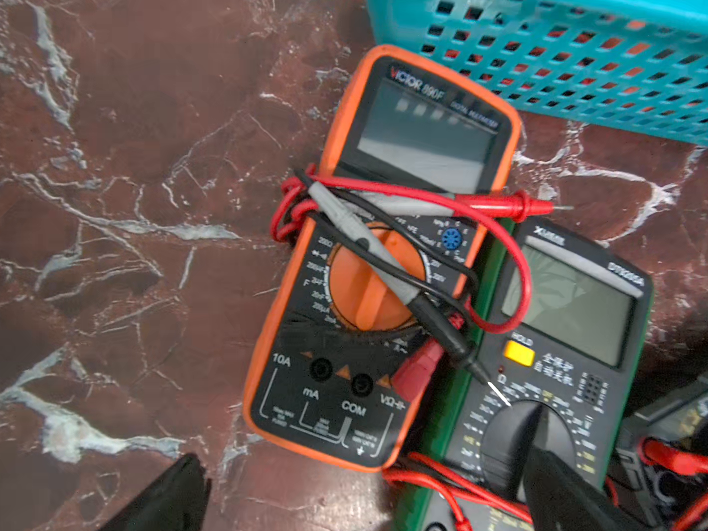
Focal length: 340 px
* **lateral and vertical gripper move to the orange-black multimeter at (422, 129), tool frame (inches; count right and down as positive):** 1, -3
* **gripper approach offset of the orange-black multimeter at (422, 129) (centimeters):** 10
